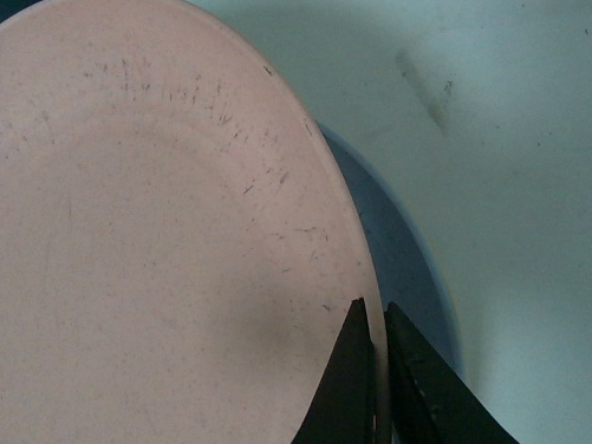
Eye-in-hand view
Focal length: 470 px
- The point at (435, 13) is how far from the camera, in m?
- 0.198 metres
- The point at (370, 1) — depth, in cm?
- 21.2 centimetres
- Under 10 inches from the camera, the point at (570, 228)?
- Yes
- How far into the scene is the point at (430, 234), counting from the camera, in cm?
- 18.3 centimetres
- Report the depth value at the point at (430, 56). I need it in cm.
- 19.5 centimetres
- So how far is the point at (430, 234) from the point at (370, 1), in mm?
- 112 millimetres
